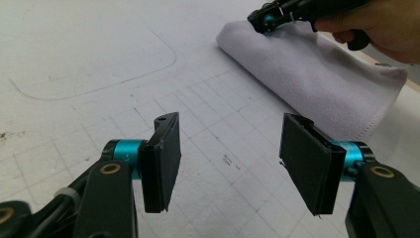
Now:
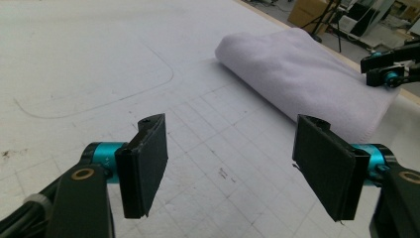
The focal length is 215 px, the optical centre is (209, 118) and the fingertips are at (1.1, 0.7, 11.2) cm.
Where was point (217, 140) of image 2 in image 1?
[221, 126]
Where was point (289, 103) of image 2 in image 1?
[289, 94]
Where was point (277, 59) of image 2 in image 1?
[279, 46]
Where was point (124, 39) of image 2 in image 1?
[124, 19]
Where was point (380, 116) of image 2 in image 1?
[383, 110]
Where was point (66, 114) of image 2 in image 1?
[65, 96]
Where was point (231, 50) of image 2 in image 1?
[232, 36]
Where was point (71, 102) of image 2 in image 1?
[70, 84]
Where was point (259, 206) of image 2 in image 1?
[263, 194]
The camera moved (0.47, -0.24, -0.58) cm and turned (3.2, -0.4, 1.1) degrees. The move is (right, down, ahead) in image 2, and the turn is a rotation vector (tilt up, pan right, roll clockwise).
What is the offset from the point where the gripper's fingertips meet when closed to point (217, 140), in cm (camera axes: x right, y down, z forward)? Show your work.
Match in image 1: (221, 126)
Lens distortion: small
Corrected for the turn = (221, 126) rotated by (-3.2, 0.4, -1.1) degrees = (223, 138)
Parallax in x = 223 − 217 = 6 px, too small to triangulate
Depth by eye ≈ 18.7 cm
Right of the camera = (x − centre x) × depth ÷ focal length = (217 − 209) × 18.7 ÷ 215 = 0.7 cm
Down from the camera = (y − centre y) × depth ÷ focal length = (140 − 118) × 18.7 ÷ 215 = 1.9 cm
Offset = (right, down, depth) − fingertips = (0.7, 1.9, 18.7) − (1.1, 0.7, 11.2) = (-0.4, 1.2, 7.5) cm
If I closed now, would that point be between the fingertips? no
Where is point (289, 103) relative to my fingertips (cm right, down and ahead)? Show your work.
Match in image 1: (289, 94)
Lens distortion: small
Corrected for the turn = (289, 94) rotated by (-3.2, 0.4, -1.1) degrees = (290, 105)
Parallax in y = 105 − 103 = 2 px, too small to triangulate
Depth by eye ≈ 22.0 cm
Right of the camera = (x − centre x) × depth ÷ focal length = (289 − 209) × 22.0 ÷ 215 = 8.2 cm
Down from the camera = (y − centre y) × depth ÷ focal length = (103 − 118) × 22.0 ÷ 215 = -1.5 cm
Offset = (right, down, depth) − fingertips = (8.2, -1.5, 22.0) − (1.1, 0.7, 11.2) = (7.1, -2.2, 10.8) cm
If I closed now, would that point be between the fingertips? no
